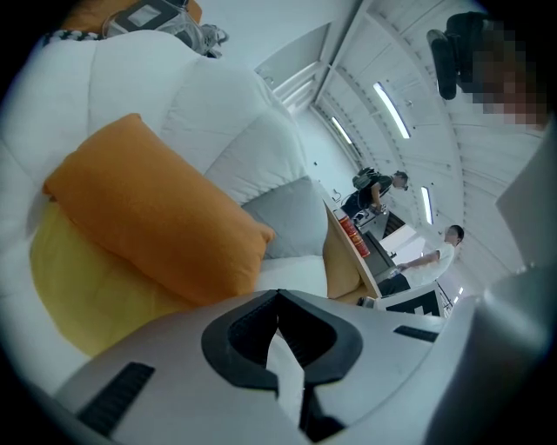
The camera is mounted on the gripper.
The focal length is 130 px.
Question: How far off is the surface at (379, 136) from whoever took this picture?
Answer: Somewhere near 110.9 in.

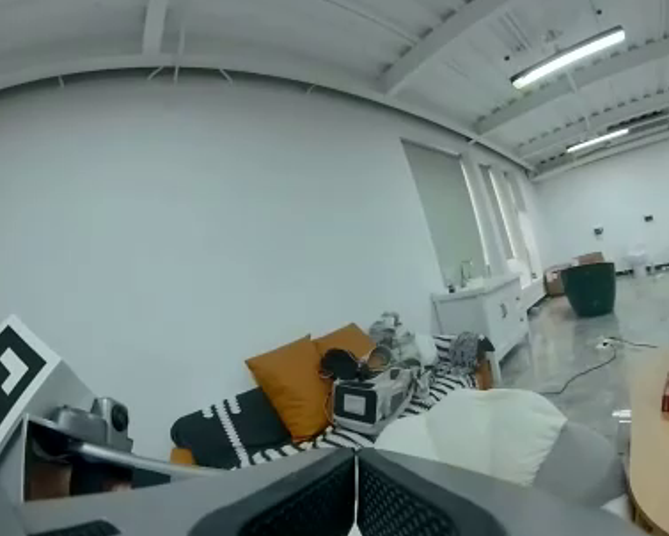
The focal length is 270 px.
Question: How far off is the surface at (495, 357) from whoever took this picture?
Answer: Somewhere near 72.0 in.

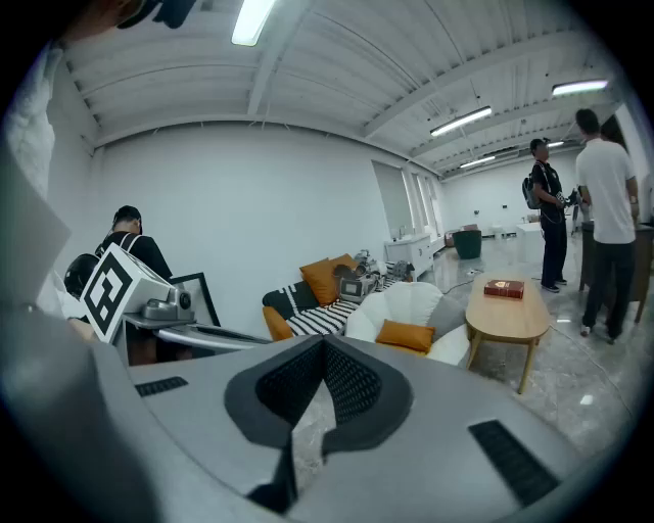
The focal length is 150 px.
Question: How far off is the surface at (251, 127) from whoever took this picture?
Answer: Somewhere near 58.7 in.

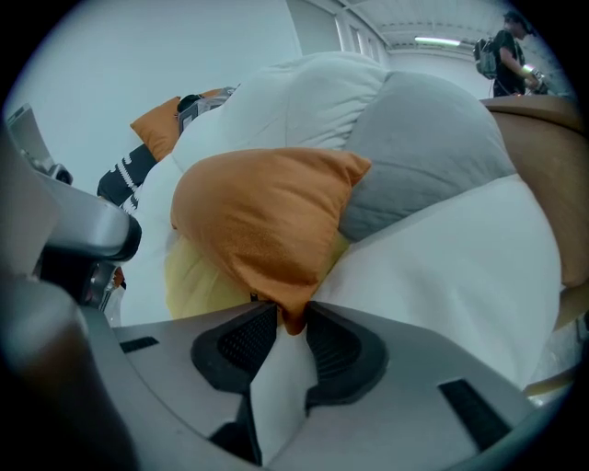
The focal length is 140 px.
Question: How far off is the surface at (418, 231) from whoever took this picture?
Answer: Somewhere near 4.3 in.

